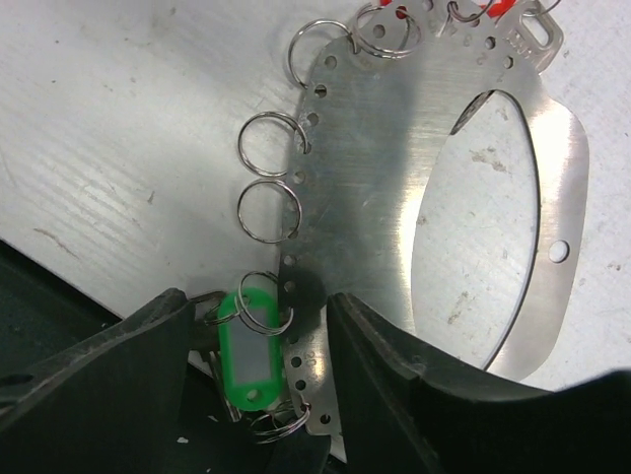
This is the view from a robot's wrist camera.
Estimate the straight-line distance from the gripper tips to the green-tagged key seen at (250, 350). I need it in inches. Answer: About 1.0 in.
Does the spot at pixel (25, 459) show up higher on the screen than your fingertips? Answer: No.
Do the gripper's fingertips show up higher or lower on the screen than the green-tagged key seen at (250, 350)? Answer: Higher.
